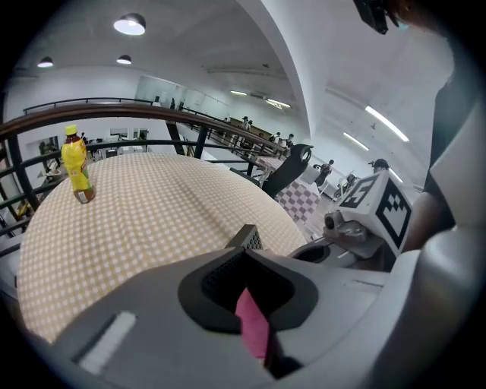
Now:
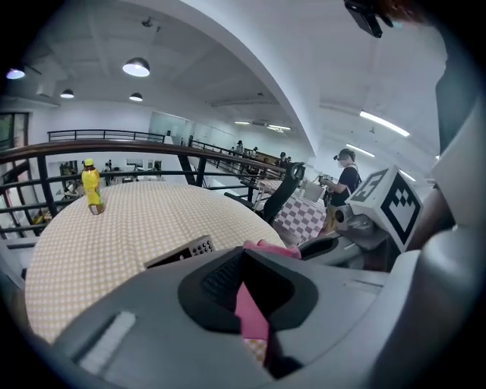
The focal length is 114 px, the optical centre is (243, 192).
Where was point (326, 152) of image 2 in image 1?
[322, 137]
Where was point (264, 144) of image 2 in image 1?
[259, 118]
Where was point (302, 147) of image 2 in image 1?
[299, 128]
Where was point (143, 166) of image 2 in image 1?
[128, 136]
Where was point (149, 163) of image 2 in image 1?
[135, 132]
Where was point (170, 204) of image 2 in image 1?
[178, 181]
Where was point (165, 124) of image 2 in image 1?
[154, 90]
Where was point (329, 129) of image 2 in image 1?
[329, 114]
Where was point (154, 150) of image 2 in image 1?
[151, 114]
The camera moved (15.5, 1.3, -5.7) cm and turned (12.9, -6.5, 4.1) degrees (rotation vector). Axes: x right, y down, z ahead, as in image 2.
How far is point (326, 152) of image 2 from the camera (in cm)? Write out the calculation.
In image 1: (322, 137)
Lens distortion: too large to triangulate
Depth by eye ≈ 541.0 cm
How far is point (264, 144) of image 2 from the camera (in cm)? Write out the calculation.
In image 1: (259, 118)
Lens distortion: too large to triangulate
Depth by eye ≈ 723.2 cm
